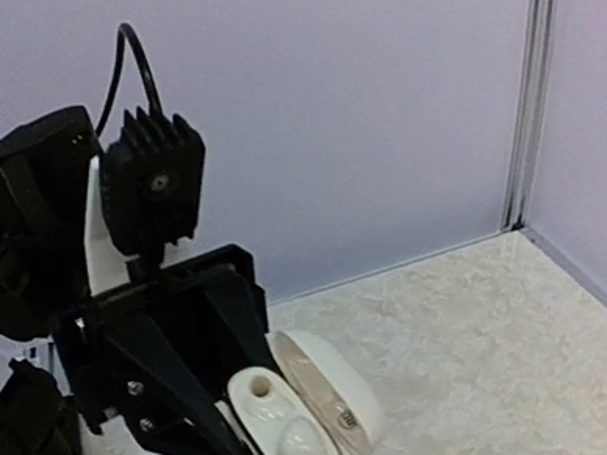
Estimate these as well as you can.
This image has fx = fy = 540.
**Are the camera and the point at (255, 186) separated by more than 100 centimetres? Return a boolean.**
false

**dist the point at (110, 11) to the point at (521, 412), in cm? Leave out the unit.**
63.3

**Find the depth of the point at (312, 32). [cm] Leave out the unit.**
61.3

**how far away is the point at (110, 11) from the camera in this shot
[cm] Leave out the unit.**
52.0

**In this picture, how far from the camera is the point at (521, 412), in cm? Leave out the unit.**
54.1

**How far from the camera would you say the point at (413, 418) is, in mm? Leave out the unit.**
556

